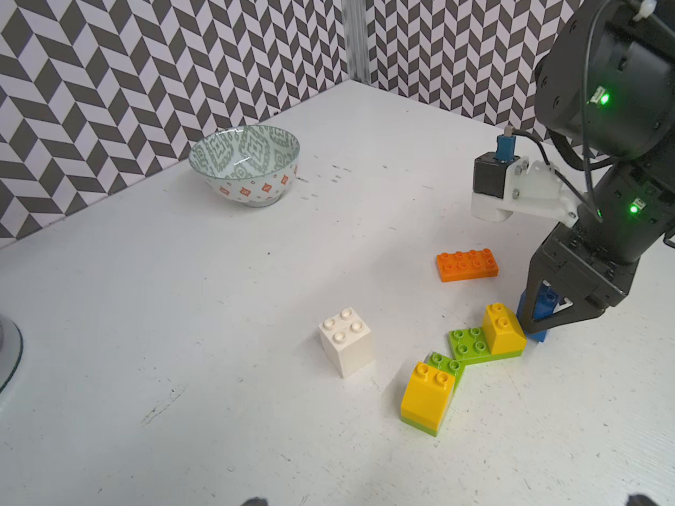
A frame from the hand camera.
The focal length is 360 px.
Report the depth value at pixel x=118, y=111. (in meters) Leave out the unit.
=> 0.509
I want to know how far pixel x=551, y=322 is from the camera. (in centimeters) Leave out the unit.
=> 26.4
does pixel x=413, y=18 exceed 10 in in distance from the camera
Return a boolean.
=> true
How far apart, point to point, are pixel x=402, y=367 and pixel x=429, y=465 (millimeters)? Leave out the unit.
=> 78
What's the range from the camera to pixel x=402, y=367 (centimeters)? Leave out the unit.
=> 29.8
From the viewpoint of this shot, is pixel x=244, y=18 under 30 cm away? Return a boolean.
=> false
